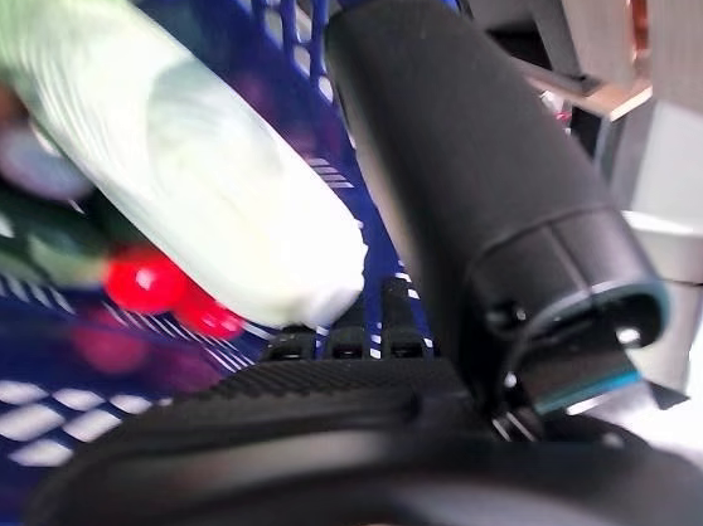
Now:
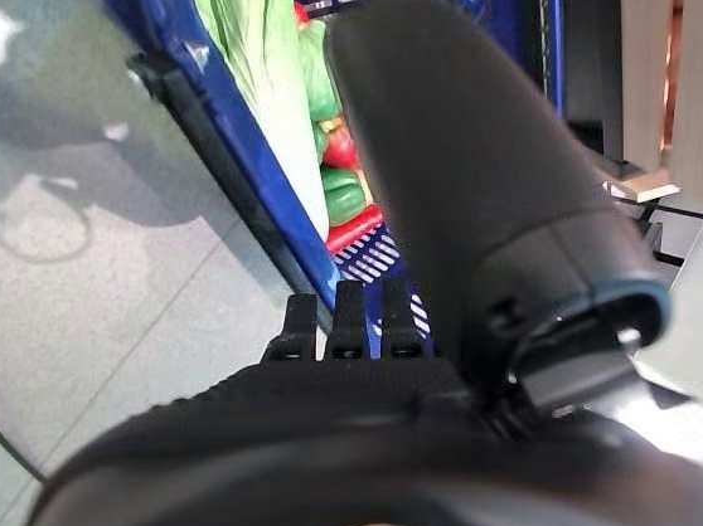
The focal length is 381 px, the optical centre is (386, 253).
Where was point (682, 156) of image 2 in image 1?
[669, 65]
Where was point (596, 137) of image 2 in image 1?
[534, 46]
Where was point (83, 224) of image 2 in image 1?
out of view
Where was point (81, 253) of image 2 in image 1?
out of view
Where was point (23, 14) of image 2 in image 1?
out of view
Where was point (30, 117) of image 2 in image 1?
out of view
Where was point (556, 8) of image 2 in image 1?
out of view
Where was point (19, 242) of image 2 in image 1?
out of view
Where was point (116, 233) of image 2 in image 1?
out of view
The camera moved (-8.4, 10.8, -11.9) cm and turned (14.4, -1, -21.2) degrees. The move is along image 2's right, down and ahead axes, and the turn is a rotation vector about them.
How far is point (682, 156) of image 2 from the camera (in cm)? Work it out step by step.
In image 1: (669, 65)
Lens distortion: small
With the camera's turn undone = (669, 65) rotated by (-14.4, 1, 21.2) degrees = (694, 277)
Parallax in y = 277 - 156 = 121 px
Pixels from centre = 277 - 253 = 24 px
Depth = (focal length · move down - pixels from centre · move ahead) / parallax = (381 · 10.8 - 24 · (-11.9)) / 121 = (4114.8 - (-285.6)) / 121 = 4400.4 / 121 = 36.4 cm
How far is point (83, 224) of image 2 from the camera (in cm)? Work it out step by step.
In image 1: out of view, so can't triangulate
Depth ≈ 40.8 cm
